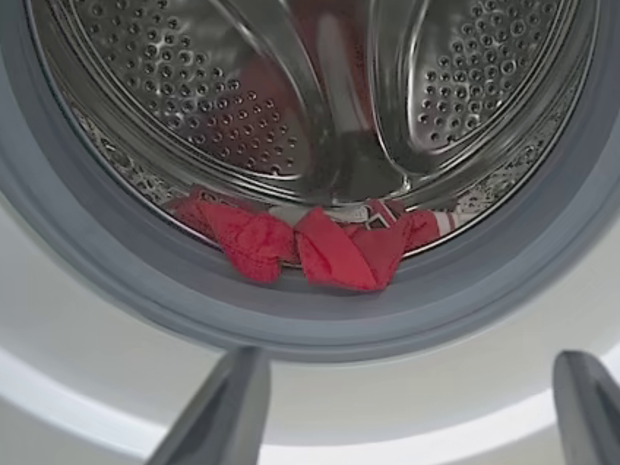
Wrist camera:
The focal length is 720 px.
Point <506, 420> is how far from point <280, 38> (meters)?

approximately 0.400 meters

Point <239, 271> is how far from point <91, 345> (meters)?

approximately 0.084 meters

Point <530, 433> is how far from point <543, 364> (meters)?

approximately 0.040 meters

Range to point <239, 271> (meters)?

approximately 0.408 meters

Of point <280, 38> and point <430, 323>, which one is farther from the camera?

point <280, 38>

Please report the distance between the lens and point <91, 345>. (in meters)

approximately 0.378 meters

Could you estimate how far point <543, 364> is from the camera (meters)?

approximately 0.384 meters

